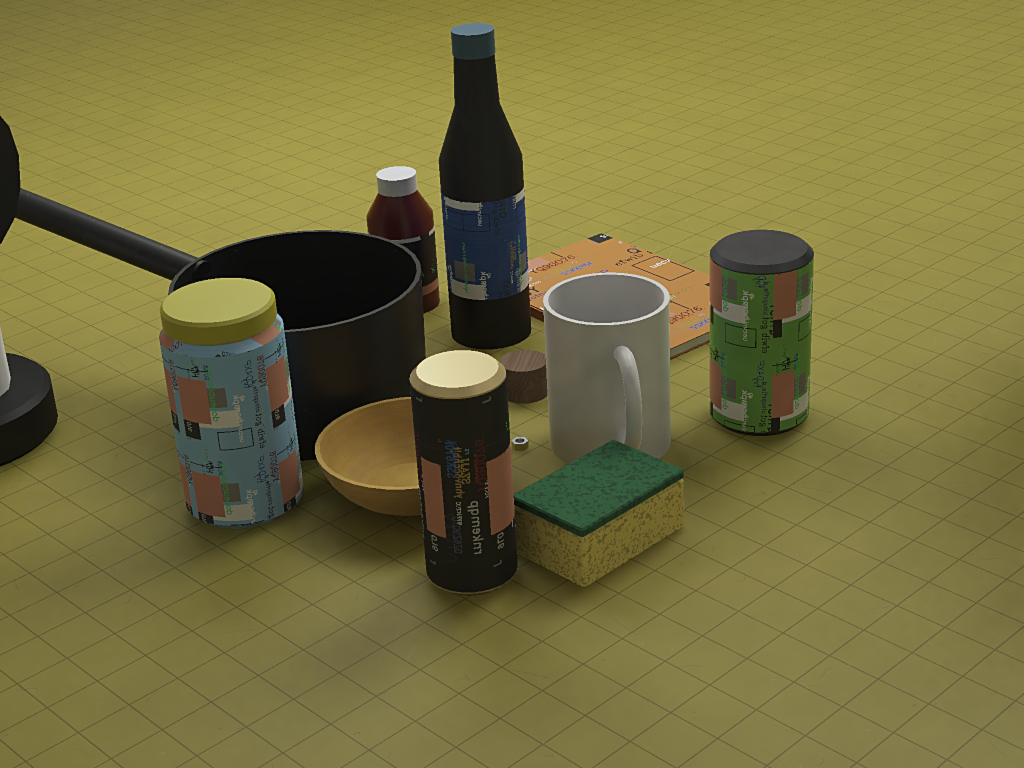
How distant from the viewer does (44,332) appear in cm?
133.9

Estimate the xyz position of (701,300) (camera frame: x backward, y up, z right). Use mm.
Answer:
(-1307, 63, 143)

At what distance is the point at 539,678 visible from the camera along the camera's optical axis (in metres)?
0.917

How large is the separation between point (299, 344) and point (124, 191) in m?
0.579

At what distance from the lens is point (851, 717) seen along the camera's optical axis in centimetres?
87.5

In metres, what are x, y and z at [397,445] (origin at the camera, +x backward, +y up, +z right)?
(-1.125, -0.040, -0.074)

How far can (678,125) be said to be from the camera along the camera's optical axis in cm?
169.3

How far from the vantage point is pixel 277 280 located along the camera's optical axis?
4.110 ft

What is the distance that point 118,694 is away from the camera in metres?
0.923

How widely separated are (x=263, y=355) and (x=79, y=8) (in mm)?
1345

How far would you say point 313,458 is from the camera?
3.735 ft

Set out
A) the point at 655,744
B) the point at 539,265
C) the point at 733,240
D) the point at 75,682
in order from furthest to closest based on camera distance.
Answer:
the point at 539,265 → the point at 733,240 → the point at 75,682 → the point at 655,744

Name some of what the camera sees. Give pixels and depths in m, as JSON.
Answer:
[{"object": "sponge", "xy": [598, 512], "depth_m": 0.985}, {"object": "can", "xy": [760, 331], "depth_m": 1.097}]

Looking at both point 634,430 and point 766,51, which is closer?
point 634,430

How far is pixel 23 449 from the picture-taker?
1157 millimetres

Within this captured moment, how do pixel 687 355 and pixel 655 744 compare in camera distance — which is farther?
pixel 687 355

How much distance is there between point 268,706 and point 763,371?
0.394m

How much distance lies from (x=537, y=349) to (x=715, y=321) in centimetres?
18.9
